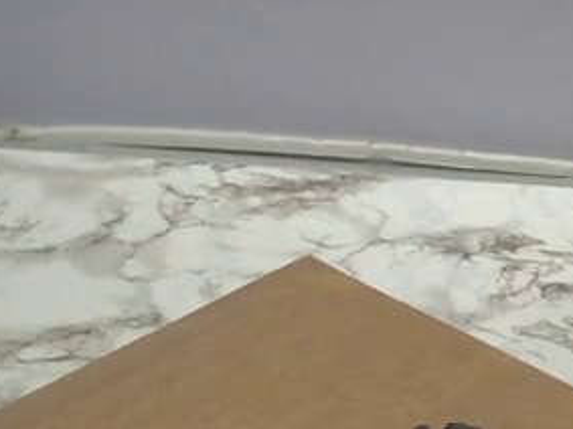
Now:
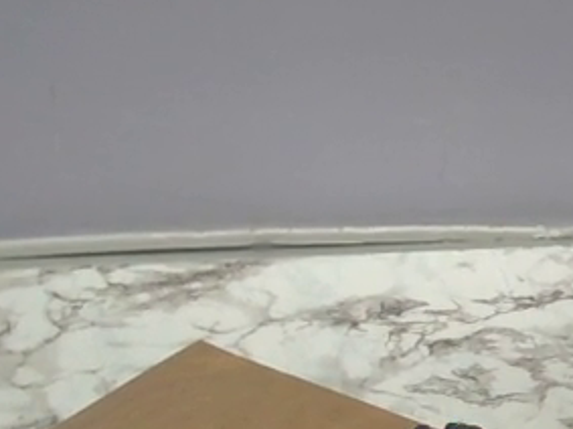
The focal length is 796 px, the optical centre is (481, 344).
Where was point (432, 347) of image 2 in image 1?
[544, 289]
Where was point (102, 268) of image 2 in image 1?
[217, 166]
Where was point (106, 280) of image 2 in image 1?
[220, 179]
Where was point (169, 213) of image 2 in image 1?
[288, 116]
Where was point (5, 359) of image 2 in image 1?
[115, 248]
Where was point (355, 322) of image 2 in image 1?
[467, 253]
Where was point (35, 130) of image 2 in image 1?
[165, 14]
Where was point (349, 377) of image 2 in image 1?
[456, 310]
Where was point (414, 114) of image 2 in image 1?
[556, 36]
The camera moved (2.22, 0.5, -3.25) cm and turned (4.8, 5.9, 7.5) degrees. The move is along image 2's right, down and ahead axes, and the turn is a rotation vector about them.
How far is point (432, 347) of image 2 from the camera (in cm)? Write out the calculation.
Match in image 1: (544, 289)
Lens distortion: small
Without the rotation = (544, 289) rotated by (-4.8, -5.9, -7.5) degrees = (459, 353)
Disparity in x = 459 - 432 = 27 px
Pixels from centre = 459 - 481 = -22 px
Depth = (focal length · move right - pixels from centre · move ahead) / disparity = (796 · 2.22 - (-22) · (-3.25)) / 27 = (1767.12 - 71.5) / 27 = 1695.62 / 27 = 62.8 cm
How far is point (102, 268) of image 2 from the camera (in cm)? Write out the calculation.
Match in image 1: (217, 166)
Lens distortion: small
Without the rotation = (217, 166) rotated by (-4.8, -5.9, -7.5) degrees = (109, 271)
Disparity in x = 109 - 102 = 7 px, too small to triangulate
Estimated depth ≈ 63.0 cm
